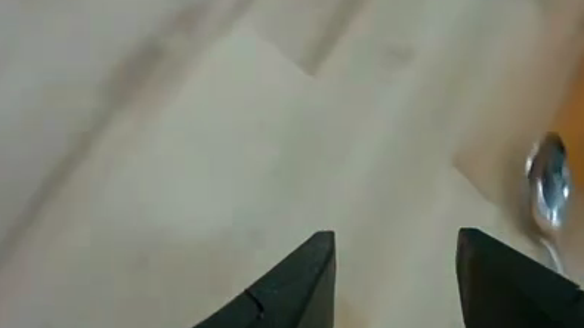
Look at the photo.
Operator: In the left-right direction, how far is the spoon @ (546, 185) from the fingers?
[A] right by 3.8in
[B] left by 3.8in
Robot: A
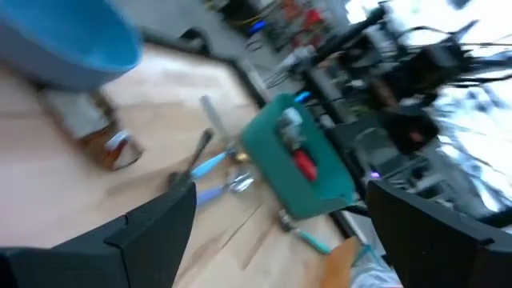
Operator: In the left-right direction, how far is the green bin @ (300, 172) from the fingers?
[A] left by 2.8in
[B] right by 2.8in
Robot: B
